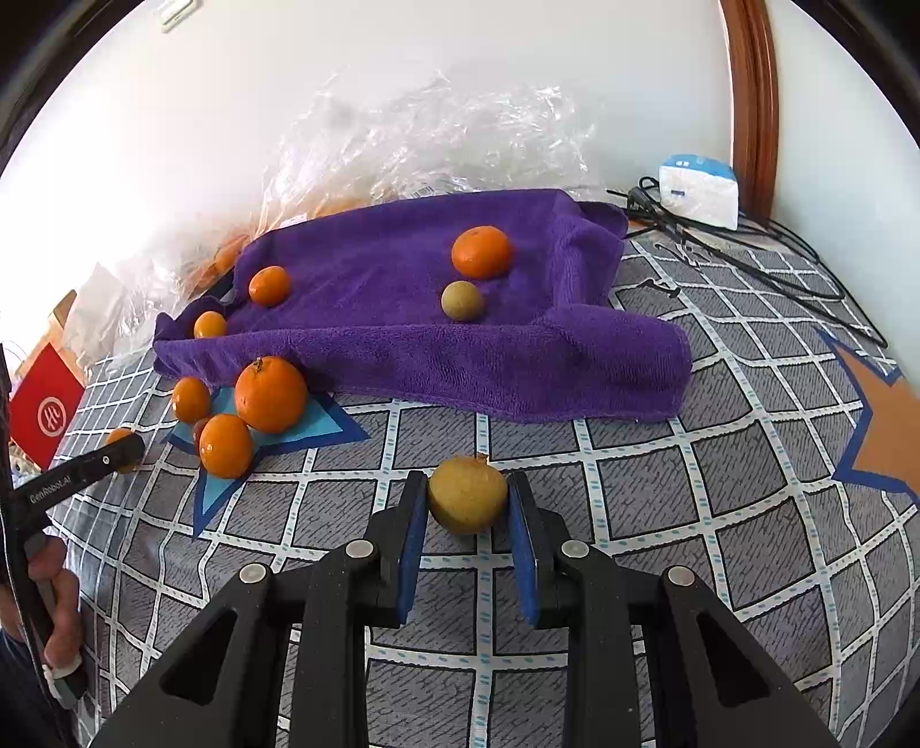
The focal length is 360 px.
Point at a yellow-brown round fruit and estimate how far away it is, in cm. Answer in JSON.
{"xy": [467, 494], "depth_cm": 10.2}
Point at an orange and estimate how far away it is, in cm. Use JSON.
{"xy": [269, 393], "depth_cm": 15.7}
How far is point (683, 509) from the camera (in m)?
0.11
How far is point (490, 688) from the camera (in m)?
0.08
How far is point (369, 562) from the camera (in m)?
0.07
